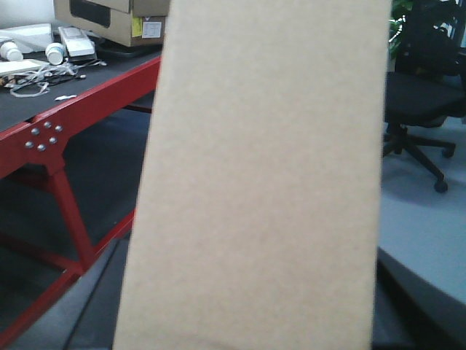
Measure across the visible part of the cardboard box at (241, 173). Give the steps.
Physical span ~ 5.0 cm
Edge pixels: (143, 168), (380, 182)
Span in pixels = sqrt((380 - 143)**2 + (182 - 168)**2) = 237 px
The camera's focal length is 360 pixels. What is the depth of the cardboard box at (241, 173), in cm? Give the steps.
Distance from the camera = focal length * physical span / span in pixels = 360 * 5.0 / 237 = 7.6 cm
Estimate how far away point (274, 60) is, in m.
0.079
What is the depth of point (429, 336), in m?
0.068
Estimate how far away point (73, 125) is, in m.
0.984
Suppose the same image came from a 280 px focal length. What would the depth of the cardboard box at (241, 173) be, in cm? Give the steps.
Distance from the camera = focal length * physical span / span in pixels = 280 * 5.0 / 237 = 5.9 cm
